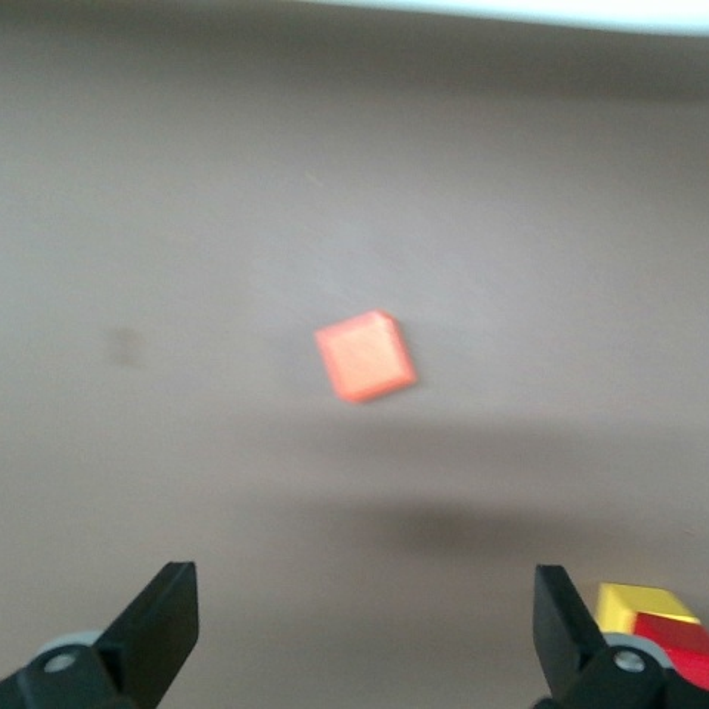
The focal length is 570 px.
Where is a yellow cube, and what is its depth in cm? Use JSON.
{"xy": [621, 601], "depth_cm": 40.6}
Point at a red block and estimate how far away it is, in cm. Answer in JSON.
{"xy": [699, 658], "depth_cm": 33.3}
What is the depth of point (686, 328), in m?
0.428
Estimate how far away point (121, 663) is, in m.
0.112
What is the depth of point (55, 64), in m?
0.436
